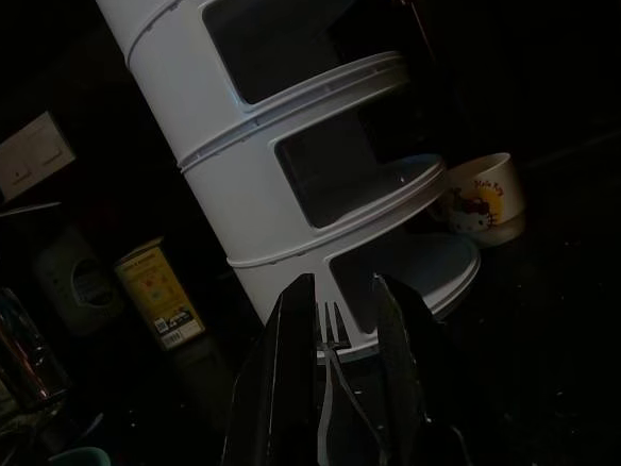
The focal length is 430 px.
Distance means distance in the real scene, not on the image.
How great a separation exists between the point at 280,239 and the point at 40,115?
0.522m

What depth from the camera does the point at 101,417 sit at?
0.482m

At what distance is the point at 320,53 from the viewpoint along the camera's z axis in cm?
47.4

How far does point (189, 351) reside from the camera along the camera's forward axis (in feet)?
1.823

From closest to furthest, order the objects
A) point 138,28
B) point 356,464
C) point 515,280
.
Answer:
point 356,464, point 138,28, point 515,280

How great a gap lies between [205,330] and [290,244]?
1.035ft

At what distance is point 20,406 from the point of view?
0.501m

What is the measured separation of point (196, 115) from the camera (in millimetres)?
326

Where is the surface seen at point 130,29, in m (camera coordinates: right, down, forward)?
(-0.137, -0.154, 0.322)

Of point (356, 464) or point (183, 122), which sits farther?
point (183, 122)

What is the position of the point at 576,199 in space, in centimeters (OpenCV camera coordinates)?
(28.7, -3.6, 46.1)

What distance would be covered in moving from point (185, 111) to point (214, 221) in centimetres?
9.8

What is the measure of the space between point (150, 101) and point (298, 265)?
183 millimetres

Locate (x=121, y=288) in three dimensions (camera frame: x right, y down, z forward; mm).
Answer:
(-250, 74, 569)

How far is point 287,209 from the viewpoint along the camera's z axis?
1.084ft

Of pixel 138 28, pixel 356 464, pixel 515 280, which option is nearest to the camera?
pixel 356 464

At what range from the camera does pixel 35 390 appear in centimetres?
48.3

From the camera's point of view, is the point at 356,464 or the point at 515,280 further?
the point at 515,280

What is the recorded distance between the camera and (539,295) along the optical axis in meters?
0.337

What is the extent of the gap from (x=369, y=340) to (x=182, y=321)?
330 millimetres

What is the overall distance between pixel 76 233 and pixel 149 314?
141 millimetres

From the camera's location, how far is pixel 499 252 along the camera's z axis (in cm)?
42.8
